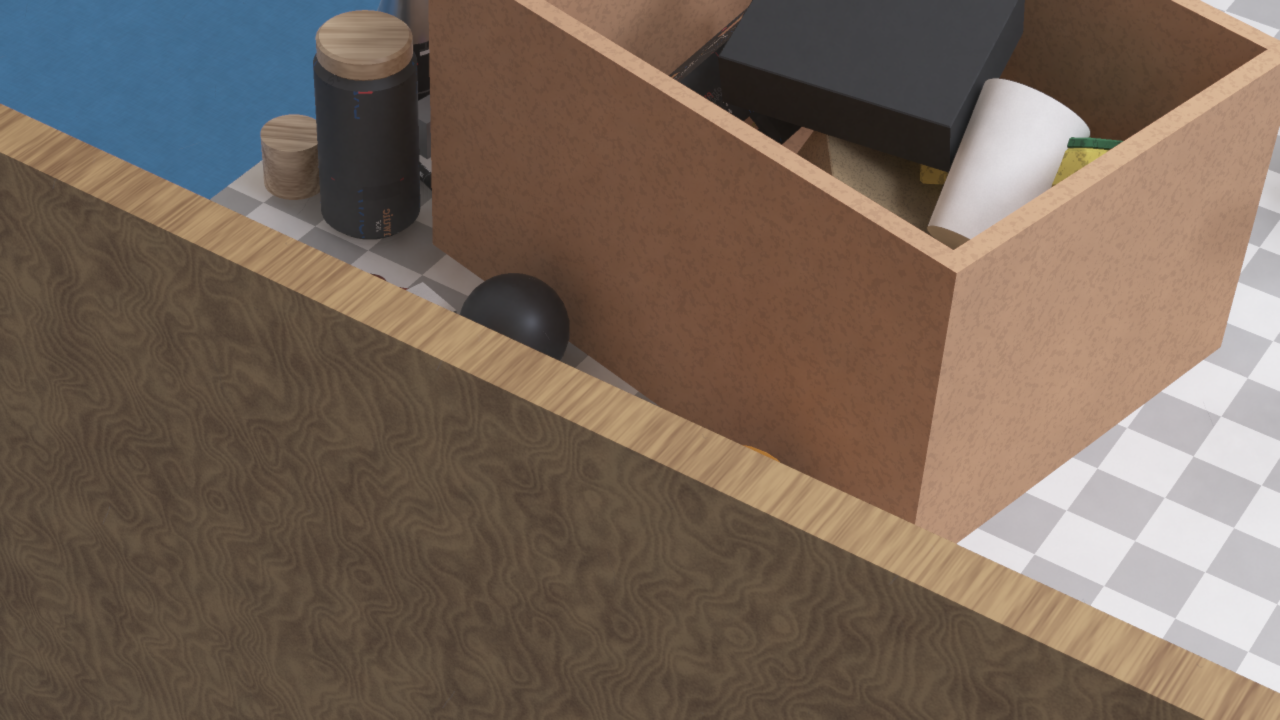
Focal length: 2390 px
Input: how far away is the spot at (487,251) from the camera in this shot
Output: 1.49 m
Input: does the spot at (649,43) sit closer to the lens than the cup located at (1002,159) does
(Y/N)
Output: N
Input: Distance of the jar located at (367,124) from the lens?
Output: 1.47 m
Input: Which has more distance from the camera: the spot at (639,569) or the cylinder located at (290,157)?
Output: The cylinder located at (290,157)
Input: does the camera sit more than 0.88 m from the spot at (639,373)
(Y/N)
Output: Y
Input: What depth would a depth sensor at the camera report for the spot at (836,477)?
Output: 1.33 m
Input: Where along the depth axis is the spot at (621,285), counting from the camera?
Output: 1.40 m
